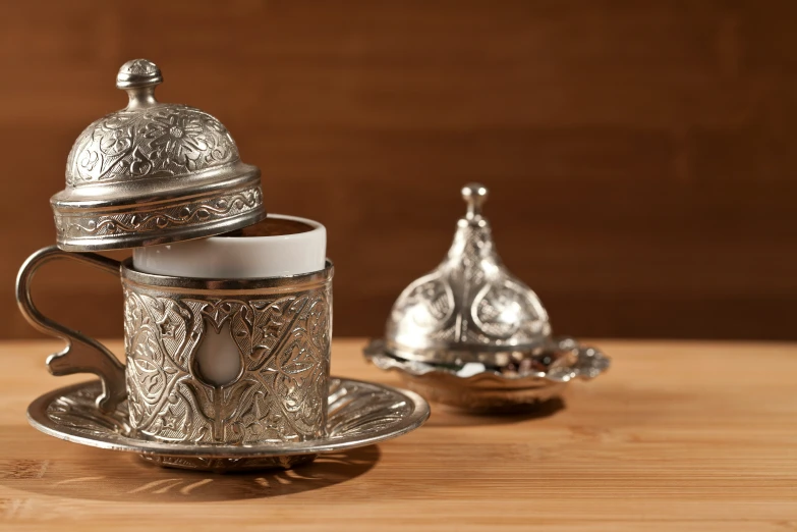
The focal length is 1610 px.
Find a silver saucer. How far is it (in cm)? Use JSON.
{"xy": [342, 427], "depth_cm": 51.8}
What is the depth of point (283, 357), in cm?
48.2
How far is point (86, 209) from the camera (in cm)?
46.3
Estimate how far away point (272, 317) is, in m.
0.476
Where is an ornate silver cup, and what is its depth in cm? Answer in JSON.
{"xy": [191, 347], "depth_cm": 47.4}
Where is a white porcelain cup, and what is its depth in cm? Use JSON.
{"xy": [238, 263], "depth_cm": 47.1}
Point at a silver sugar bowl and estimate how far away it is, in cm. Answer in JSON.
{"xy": [478, 330], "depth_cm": 57.4}
